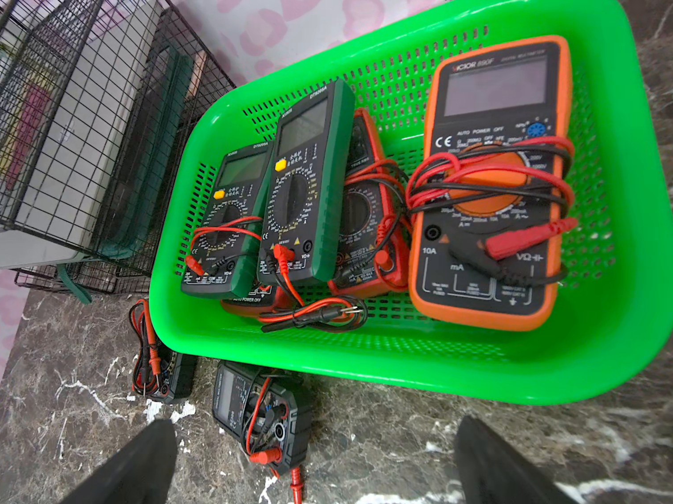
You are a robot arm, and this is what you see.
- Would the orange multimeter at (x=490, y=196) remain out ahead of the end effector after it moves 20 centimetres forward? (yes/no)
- No
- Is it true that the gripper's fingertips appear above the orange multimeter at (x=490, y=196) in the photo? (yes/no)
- No.
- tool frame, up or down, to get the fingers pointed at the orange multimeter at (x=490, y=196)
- You'd move up.
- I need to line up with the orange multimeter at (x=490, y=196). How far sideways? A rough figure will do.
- Should be 10 centimetres right.
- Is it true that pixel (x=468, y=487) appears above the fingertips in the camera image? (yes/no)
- No.
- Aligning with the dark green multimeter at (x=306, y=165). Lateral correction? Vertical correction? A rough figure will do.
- Approximately 1 centimetre left and 5 centimetres up.
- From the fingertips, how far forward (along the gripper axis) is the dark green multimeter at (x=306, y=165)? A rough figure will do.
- 20 centimetres along the approach axis.
